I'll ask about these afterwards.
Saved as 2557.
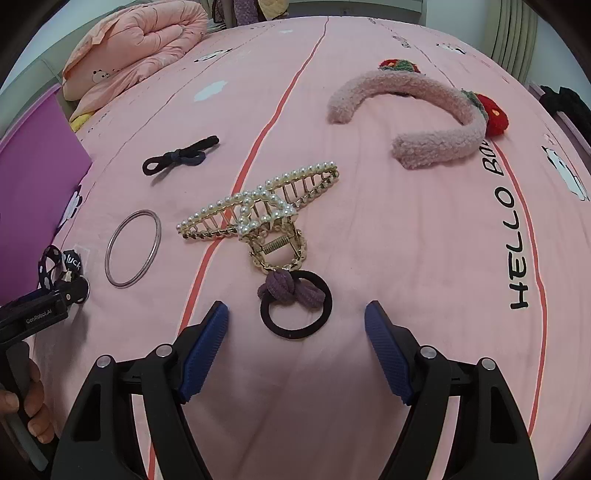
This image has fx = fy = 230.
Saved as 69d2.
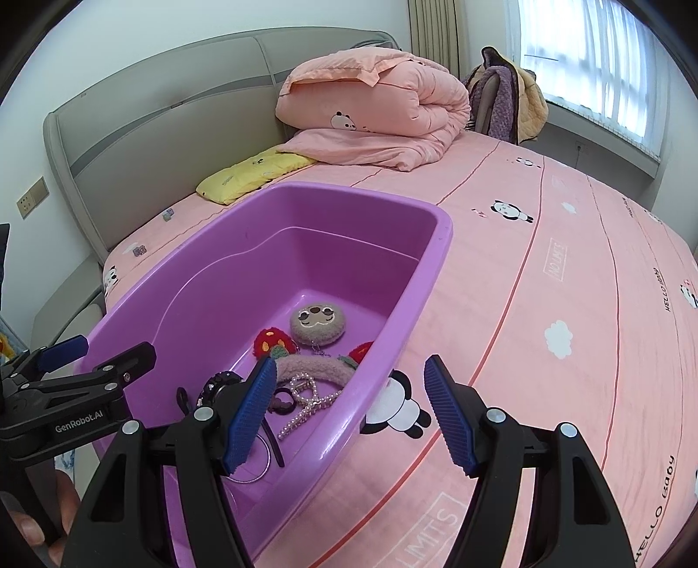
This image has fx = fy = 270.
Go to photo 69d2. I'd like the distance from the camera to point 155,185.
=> 28.1 inches.
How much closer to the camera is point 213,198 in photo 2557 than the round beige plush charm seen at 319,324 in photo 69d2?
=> 7.7 inches.
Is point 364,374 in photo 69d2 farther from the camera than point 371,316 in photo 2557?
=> Yes.
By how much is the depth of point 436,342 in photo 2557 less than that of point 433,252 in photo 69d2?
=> 4.3 inches.
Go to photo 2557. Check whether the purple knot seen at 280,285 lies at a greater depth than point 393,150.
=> No.
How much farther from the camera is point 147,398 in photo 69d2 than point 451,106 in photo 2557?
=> 2.4 inches.
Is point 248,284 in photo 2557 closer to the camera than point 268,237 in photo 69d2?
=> Yes.
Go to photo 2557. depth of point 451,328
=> 3.9 inches.
